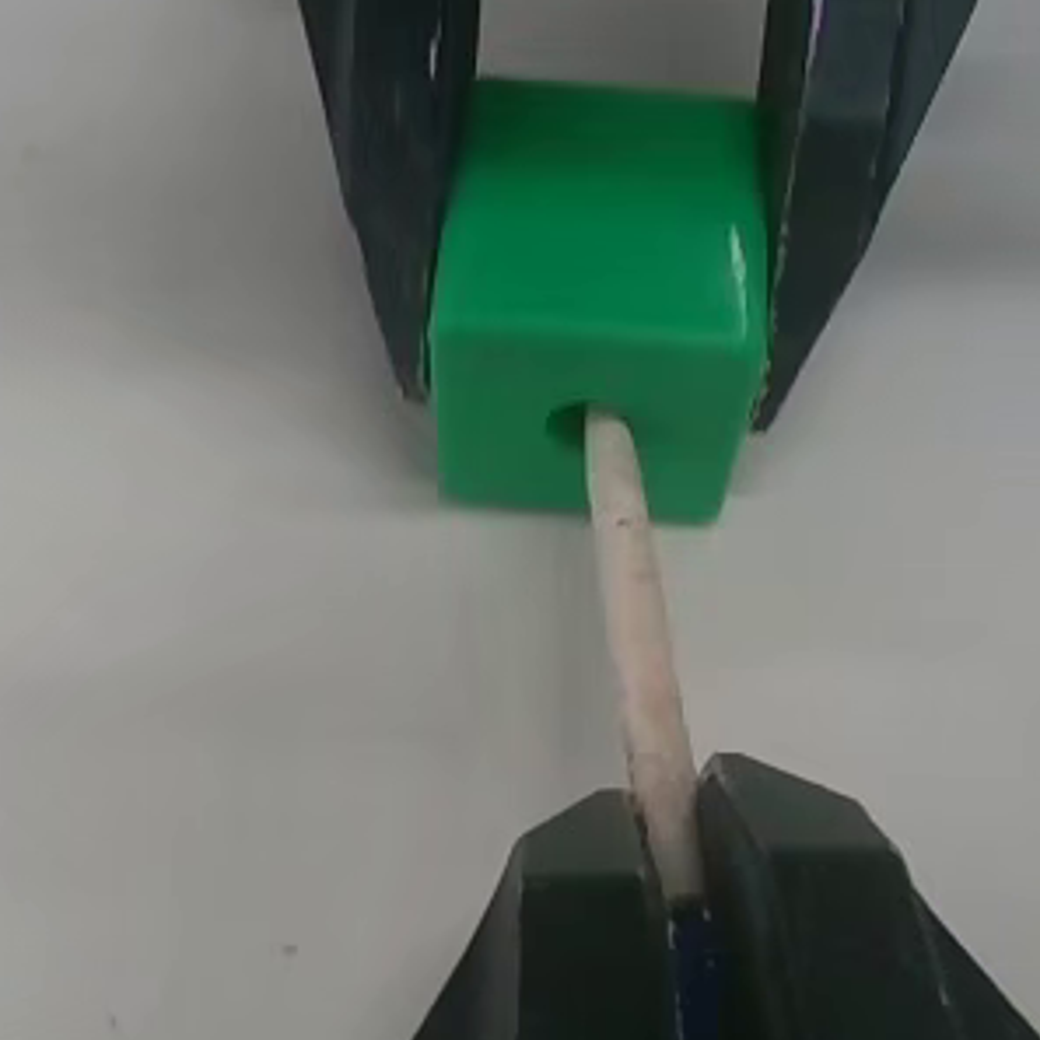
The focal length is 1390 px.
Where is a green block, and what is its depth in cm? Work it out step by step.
Position in the image: (600, 278)
Endpoints: (434, 288), (766, 314)
Span in the image = sqrt((766 - 434)^2 + (314 - 288)^2) = 333 px
True span ≈ 2.8 cm
Distance = focal length * true span / span in the image = 1390 * 2.8 / 333 = 11.7 cm
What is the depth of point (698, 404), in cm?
12.1
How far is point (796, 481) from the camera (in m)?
0.14
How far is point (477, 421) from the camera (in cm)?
12.4
